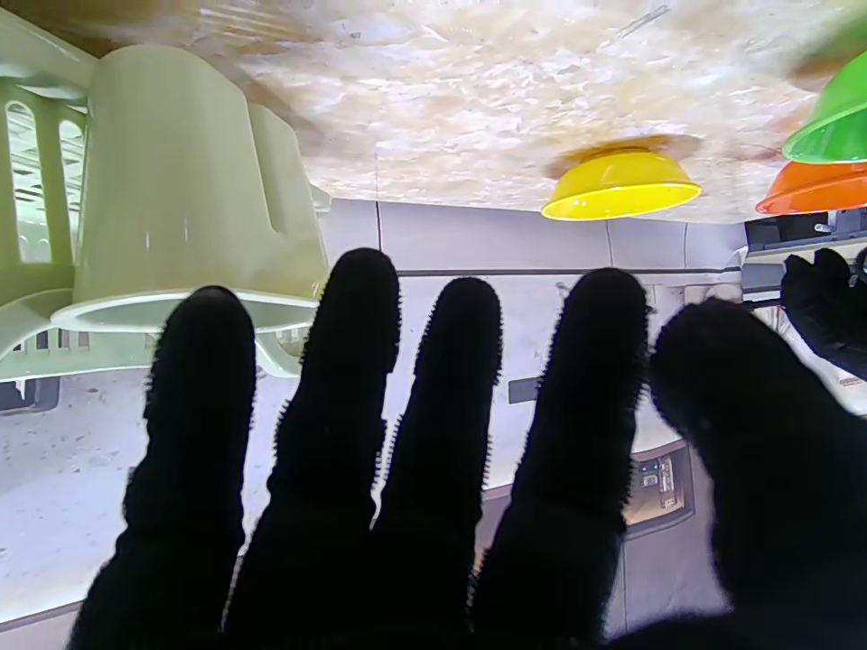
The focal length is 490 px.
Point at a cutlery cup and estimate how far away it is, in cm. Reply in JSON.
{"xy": [187, 190], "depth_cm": 17.4}
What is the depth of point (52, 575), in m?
0.50
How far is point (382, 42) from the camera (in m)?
0.28
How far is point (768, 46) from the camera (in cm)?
30.6
